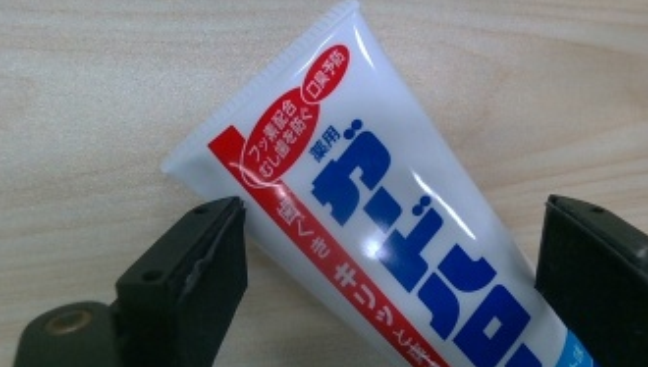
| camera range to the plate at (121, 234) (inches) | not in the image |
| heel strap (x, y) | can't see any heel strap |
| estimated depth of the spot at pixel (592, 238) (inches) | 3.0 |
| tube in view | yes |
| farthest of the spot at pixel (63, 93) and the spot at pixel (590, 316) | spot at pixel (63, 93) |
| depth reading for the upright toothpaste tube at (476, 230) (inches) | no upright toothpaste tube visible |
